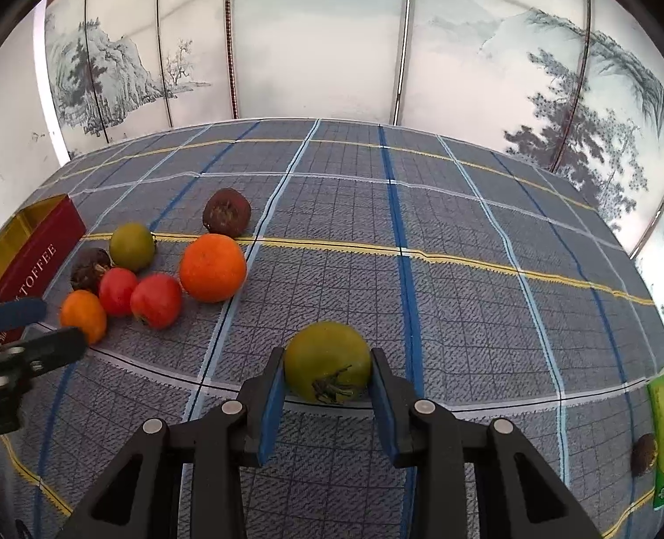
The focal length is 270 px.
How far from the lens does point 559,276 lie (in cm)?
18.0

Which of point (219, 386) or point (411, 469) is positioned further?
point (219, 386)

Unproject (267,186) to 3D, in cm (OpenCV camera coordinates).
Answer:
(-6.0, -8.0, 24.5)

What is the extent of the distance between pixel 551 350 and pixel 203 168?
0.376 meters

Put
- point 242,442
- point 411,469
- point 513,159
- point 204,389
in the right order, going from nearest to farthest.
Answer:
point 242,442
point 411,469
point 204,389
point 513,159

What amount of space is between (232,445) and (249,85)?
87.8 cm

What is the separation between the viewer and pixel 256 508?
0.248 feet

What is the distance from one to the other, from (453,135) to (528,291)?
654 mm

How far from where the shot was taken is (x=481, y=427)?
6.4cm

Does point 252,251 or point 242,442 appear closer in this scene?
point 242,442

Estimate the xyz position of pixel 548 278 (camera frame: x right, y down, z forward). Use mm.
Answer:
(186, 4, 177)

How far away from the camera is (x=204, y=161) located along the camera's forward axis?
0.970 ft

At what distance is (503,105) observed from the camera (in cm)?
51.5

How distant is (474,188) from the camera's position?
0.273 meters

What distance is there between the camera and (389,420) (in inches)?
2.78

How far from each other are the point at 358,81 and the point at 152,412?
0.811 meters

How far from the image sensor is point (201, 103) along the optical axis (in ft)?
2.505

